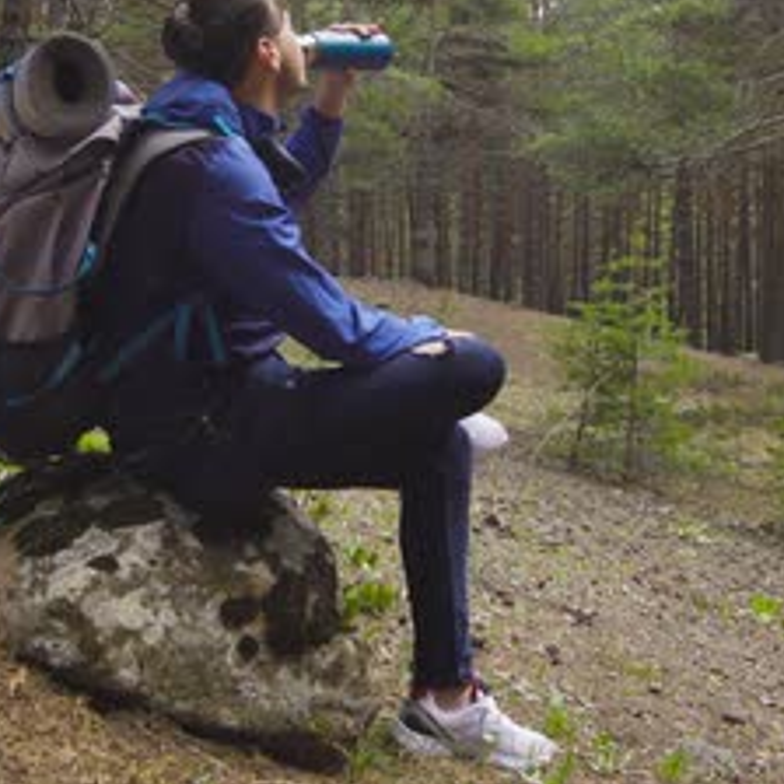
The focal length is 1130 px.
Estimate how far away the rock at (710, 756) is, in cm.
401.2
